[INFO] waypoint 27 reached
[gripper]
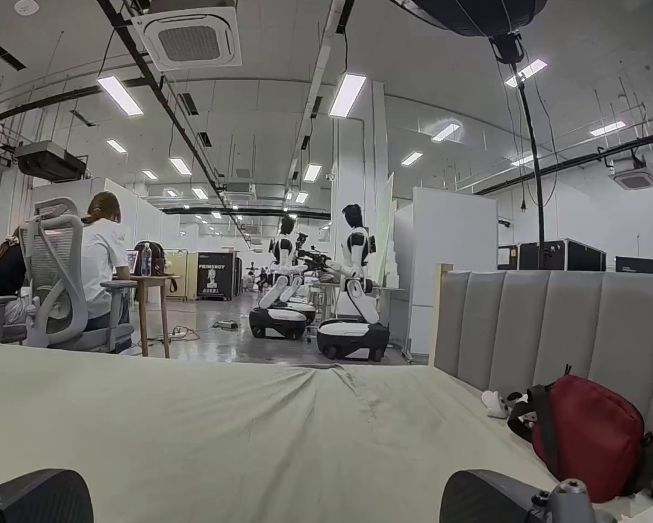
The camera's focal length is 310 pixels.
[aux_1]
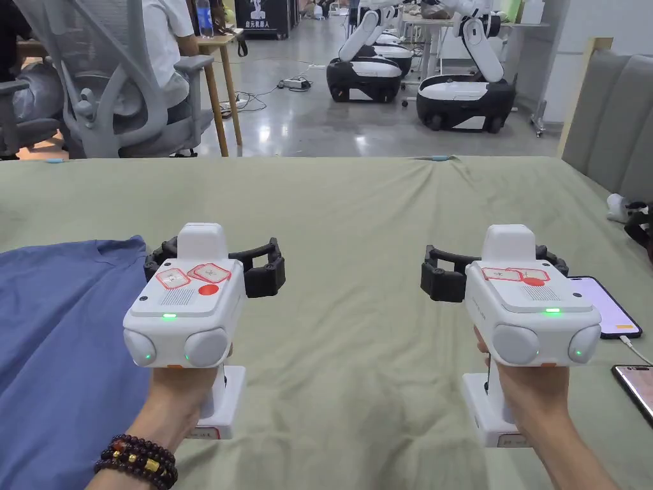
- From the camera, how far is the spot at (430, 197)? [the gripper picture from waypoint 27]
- The spot at (430, 197) sits about 3.13 m away.
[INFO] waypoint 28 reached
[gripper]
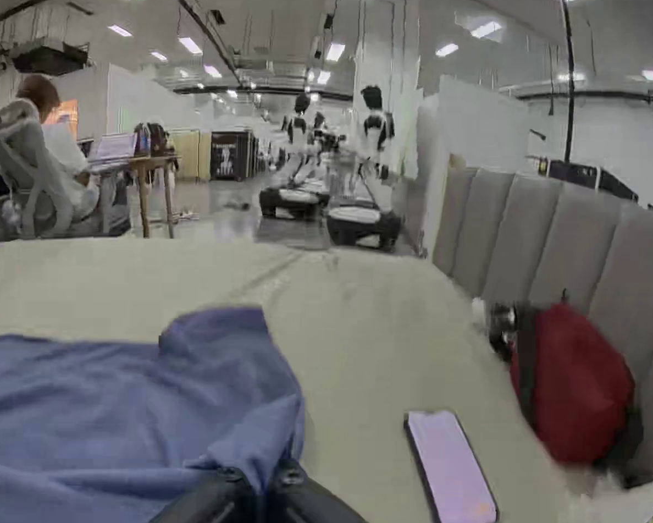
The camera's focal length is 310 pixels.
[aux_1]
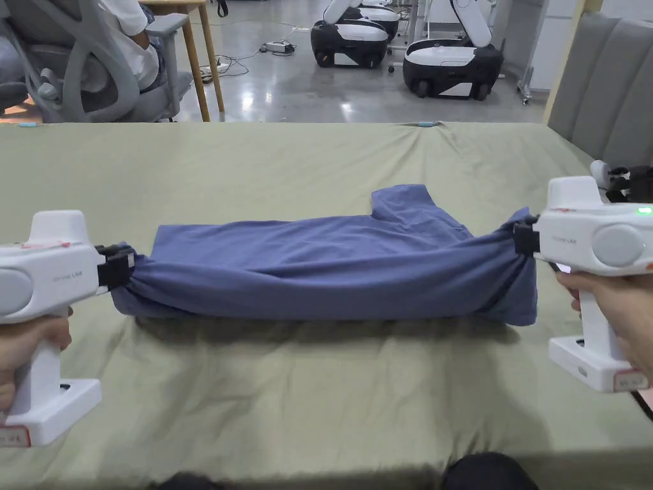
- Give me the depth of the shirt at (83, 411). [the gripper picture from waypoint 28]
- 0.26 m from the camera.
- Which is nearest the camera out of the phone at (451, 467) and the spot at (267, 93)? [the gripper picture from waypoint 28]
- The phone at (451, 467) is the nearer one.
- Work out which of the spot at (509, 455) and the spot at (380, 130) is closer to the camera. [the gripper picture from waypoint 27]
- That would be the spot at (509, 455).
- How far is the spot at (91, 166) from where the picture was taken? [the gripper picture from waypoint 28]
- 1.13 m.
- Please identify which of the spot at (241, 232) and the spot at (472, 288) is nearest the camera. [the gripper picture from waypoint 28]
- the spot at (472, 288)
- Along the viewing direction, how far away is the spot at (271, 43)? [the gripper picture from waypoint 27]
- The spot at (271, 43) sits about 4.66 m away.
